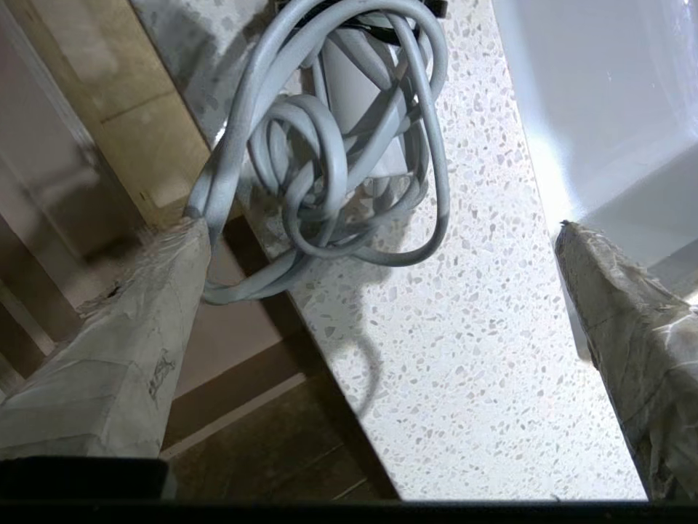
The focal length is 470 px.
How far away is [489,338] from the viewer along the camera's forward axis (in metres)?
0.260

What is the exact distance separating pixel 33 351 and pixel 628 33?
75.3cm

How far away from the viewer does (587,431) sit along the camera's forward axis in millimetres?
311

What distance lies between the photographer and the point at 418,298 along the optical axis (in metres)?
0.235

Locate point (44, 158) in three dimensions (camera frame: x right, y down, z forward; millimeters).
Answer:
(-389, -133, 601)

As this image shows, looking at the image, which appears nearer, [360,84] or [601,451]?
[360,84]

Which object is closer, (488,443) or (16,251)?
(488,443)

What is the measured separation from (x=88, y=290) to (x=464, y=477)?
1.987ft

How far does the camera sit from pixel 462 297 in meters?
0.246

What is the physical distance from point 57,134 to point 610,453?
26.78 inches

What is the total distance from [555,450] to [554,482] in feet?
0.083

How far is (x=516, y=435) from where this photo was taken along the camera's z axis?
28.6 centimetres

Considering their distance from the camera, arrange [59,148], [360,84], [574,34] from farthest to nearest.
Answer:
[59,148] > [574,34] > [360,84]

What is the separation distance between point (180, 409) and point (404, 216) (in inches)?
26.31

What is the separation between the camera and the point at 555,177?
17.24 inches

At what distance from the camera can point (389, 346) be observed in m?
0.234

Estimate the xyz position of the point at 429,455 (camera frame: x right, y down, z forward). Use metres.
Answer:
(0.045, 0.107, 0.262)

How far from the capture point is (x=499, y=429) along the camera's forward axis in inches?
10.99

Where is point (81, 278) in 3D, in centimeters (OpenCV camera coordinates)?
(-37.9, 2.3, 66.7)

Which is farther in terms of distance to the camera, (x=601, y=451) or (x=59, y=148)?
(x=59, y=148)

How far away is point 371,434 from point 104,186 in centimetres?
54.8

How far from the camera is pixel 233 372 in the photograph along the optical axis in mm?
784

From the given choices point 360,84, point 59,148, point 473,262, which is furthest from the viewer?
point 59,148
